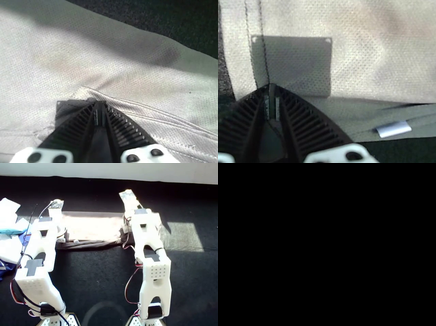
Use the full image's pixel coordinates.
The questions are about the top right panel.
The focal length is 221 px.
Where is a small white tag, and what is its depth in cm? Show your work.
Pixel: (392, 129)
Opposite edges: (378, 133), (408, 125)
Apparent size = sqrt((408 - 378)^2 + (133 - 125)^2) = 31 px
Actual size ≈ 2.0 cm
Distance = focal length * actual size / apparent size = 221 * 2.0 / 31 = 14.3 cm
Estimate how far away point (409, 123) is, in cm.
14.0
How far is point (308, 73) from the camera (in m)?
0.123
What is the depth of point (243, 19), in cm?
11.1
